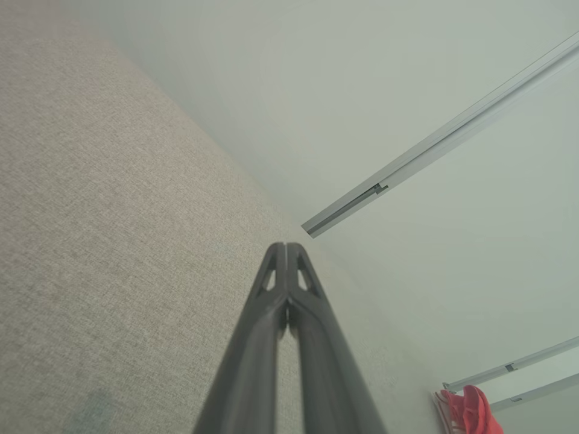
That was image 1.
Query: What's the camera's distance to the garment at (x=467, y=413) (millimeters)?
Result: 456
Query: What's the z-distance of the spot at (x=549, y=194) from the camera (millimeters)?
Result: 789
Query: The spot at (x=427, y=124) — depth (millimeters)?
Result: 715
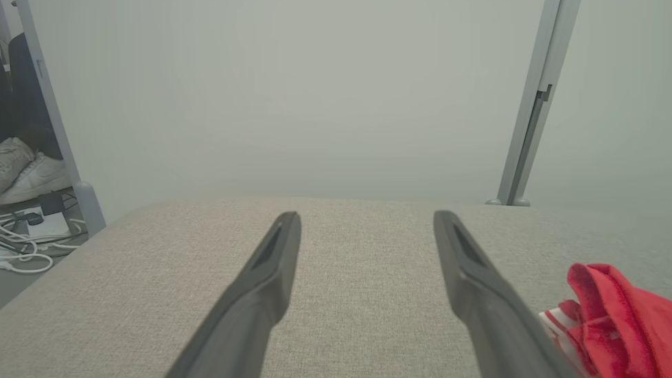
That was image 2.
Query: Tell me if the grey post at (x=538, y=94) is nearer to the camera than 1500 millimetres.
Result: Yes
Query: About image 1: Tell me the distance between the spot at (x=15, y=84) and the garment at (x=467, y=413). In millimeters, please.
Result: 697
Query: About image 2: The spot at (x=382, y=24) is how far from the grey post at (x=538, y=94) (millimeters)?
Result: 359
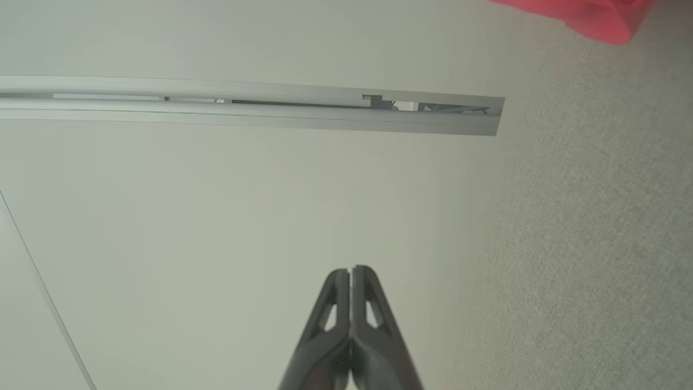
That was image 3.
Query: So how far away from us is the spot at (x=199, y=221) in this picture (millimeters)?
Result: 826
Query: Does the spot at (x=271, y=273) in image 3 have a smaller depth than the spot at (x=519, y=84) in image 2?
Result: No
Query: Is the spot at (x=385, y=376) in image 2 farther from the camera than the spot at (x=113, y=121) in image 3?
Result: No
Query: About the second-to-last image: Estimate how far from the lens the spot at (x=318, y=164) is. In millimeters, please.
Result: 768
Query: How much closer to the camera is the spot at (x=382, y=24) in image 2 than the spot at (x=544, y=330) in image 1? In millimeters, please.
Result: 405
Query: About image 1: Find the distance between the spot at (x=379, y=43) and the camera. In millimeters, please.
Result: 630
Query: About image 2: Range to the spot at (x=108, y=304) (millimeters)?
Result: 299
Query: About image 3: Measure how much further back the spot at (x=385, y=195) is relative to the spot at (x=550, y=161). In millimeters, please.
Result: 514
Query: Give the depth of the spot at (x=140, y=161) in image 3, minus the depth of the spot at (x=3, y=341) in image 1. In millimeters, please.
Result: 645
